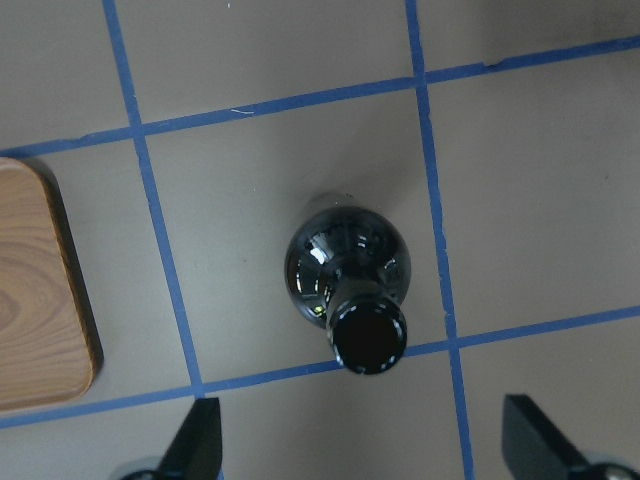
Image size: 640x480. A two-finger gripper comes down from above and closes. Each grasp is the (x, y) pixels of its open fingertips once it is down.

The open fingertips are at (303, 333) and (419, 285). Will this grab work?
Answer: Yes

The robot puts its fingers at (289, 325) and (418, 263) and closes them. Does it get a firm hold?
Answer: Yes

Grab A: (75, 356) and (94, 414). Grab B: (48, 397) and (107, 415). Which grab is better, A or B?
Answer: A

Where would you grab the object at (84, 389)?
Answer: [[62, 350], [122, 371]]

